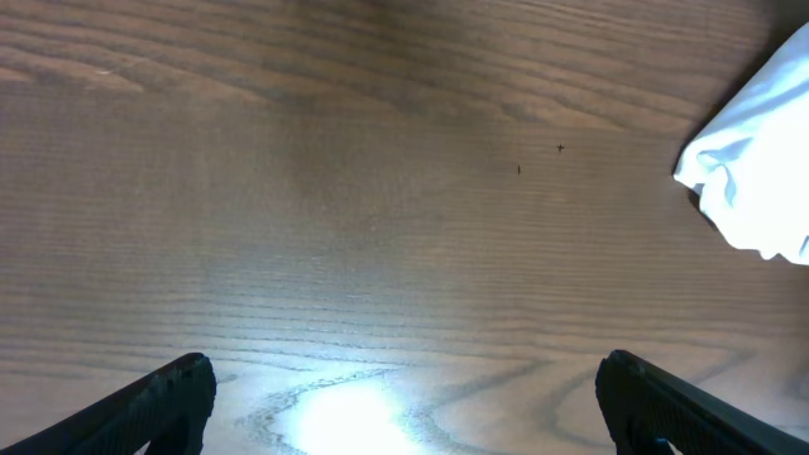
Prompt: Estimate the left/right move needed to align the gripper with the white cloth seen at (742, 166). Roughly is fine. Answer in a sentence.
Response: To line the gripper up with the white cloth seen at (742, 166), it needs to move 11in right.

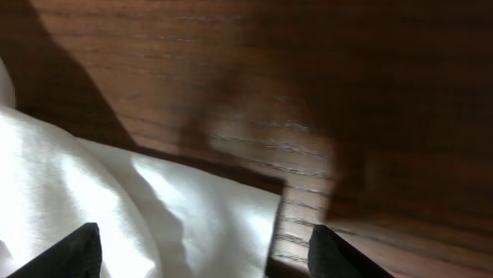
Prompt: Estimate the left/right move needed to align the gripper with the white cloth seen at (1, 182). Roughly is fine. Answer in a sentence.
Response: To line the gripper up with the white cloth seen at (1, 182), it needs to move 3in left.

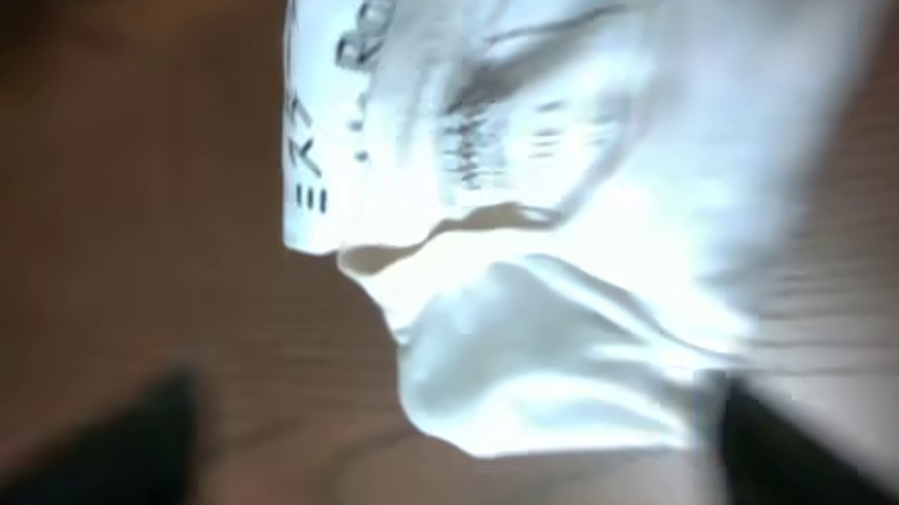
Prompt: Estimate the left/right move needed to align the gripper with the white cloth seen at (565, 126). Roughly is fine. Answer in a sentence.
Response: To line the gripper up with the white cloth seen at (565, 126), it needs to move 1in right.

